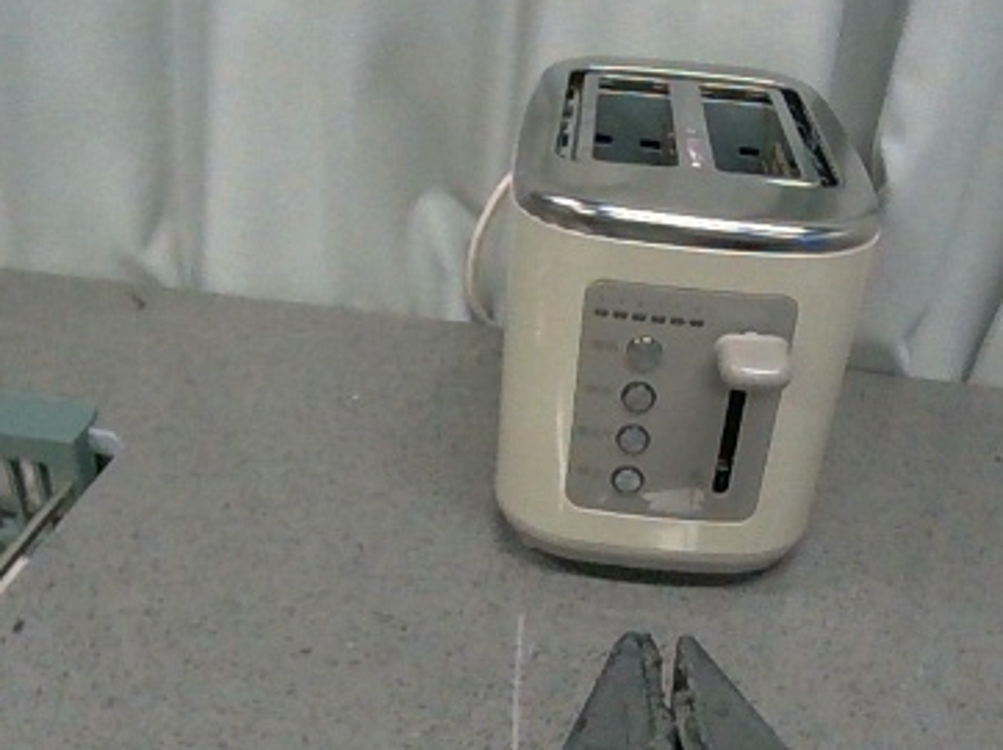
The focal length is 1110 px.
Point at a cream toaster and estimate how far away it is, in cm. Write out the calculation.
Pixel: (691, 225)
Edges: (504, 297), (851, 336)
Size in pixels = √((851 - 504)² + (336 - 297)²) = 349 px
Actual size ≈ 14.3 cm
Distance = focal length × actual size / size in pixels = 1110 × 14.3 / 349 = 45.5 cm
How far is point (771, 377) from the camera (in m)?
0.425
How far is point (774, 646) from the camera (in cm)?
49.2
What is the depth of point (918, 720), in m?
0.458
